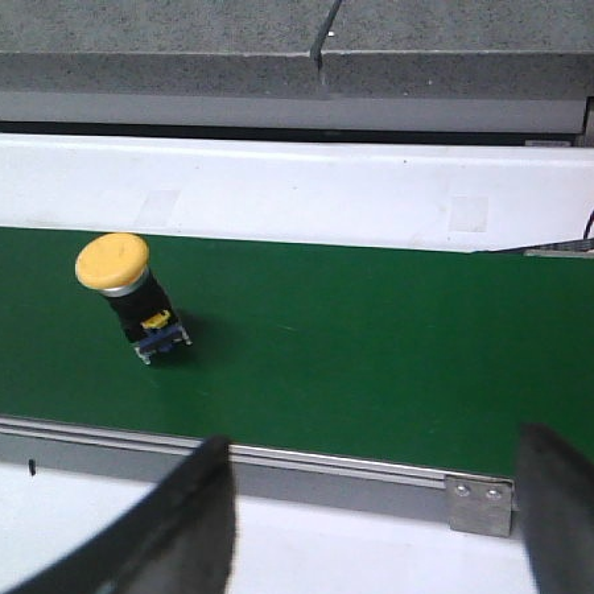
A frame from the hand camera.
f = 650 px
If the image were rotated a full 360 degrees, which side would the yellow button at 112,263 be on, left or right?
left

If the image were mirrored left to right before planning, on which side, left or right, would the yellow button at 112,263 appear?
right

